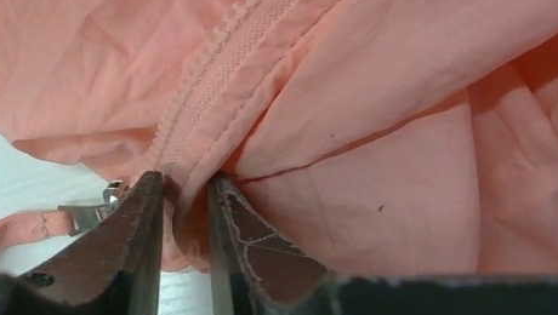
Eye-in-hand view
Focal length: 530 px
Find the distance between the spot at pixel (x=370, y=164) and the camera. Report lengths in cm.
12.5 centimetres
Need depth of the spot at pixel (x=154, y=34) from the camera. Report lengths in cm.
13.6 centimetres
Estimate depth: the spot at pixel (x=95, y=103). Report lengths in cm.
13.4 centimetres
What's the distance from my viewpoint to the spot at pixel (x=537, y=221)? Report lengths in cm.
12.7 centimetres
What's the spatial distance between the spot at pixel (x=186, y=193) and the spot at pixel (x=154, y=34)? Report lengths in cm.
4.3 centimetres
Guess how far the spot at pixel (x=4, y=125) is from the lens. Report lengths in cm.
14.0 centimetres
